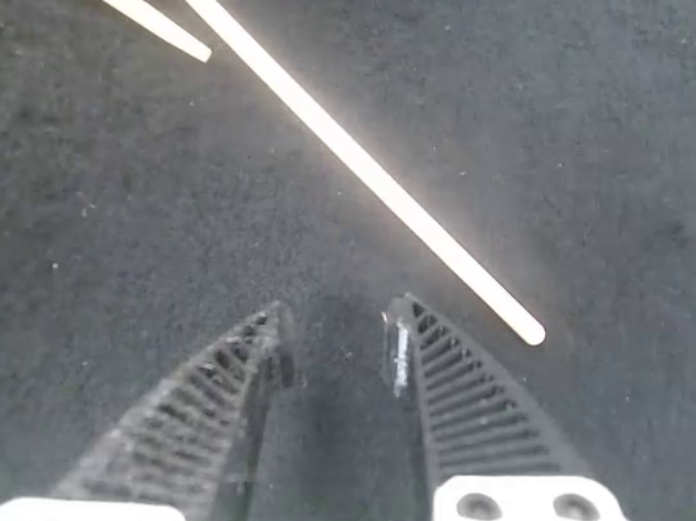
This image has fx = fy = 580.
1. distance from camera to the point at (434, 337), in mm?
The camera sees the point at (434, 337) at a depth of 122 mm.
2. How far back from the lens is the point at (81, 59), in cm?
The estimated depth of the point at (81, 59) from the camera is 15.1 cm.
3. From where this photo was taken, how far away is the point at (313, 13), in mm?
The z-distance from the camera to the point at (313, 13) is 166 mm.
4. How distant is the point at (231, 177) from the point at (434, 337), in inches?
Going straight from the point at (434, 337) to the point at (231, 177) covers 2.7 in.
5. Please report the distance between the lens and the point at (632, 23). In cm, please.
Along the camera's viewing axis, the point at (632, 23) is 18.5 cm out.
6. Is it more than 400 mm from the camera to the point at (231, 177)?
no
